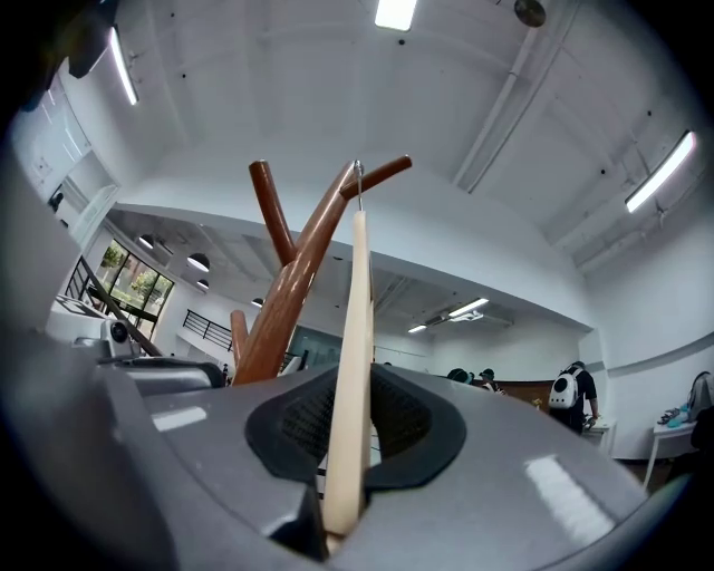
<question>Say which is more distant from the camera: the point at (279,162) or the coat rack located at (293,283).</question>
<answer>It's the point at (279,162).</answer>
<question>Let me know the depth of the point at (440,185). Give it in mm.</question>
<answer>Around 1603 millimetres.</answer>
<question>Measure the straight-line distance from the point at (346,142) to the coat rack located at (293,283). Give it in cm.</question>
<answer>Around 225.4 centimetres.</answer>
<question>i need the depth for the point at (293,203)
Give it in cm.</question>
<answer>Roughly 123.3 centimetres.</answer>
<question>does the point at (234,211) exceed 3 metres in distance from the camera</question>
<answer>Nope.</answer>
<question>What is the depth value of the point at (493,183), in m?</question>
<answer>Somewhere near 1.420 metres.</answer>
